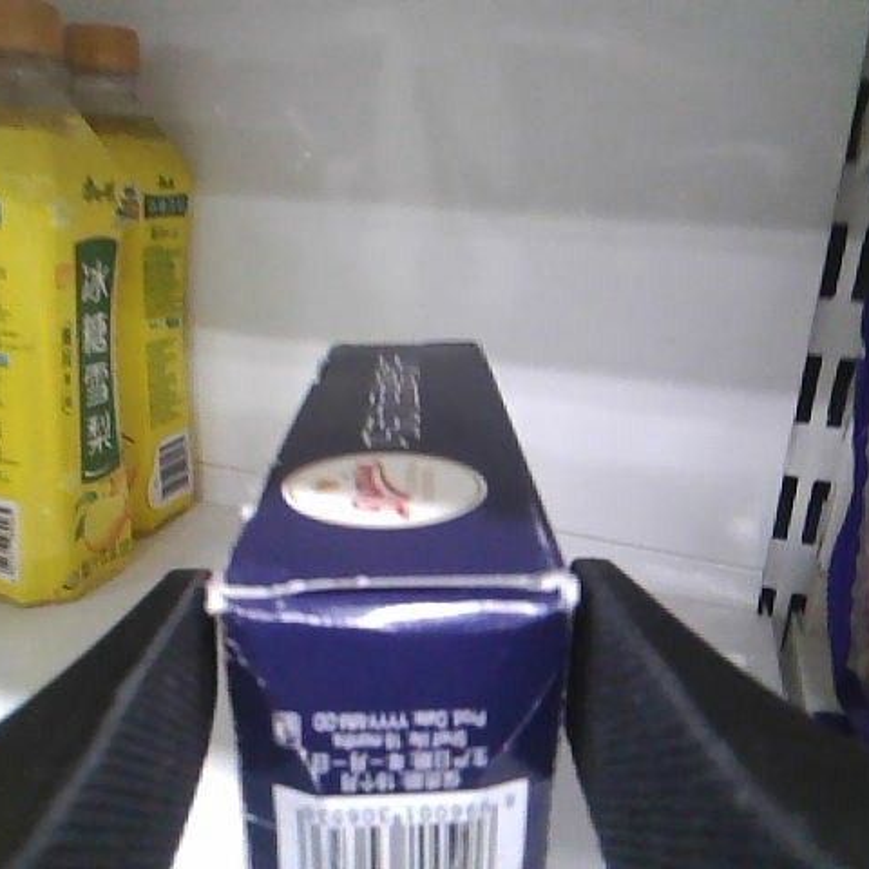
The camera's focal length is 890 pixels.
### In the left-right direction, how far is the yellow label located at (17, 189) from the fingers (mm)?
121 millimeters left

### Should the arm shift up or down, in the image from its camera, to be aimed at the yellow label located at (17, 189)?
up

### how far is the yellow label located at (17, 189) in front of gripper along the direction its pointing
Answer in mm.
around 207 millimeters

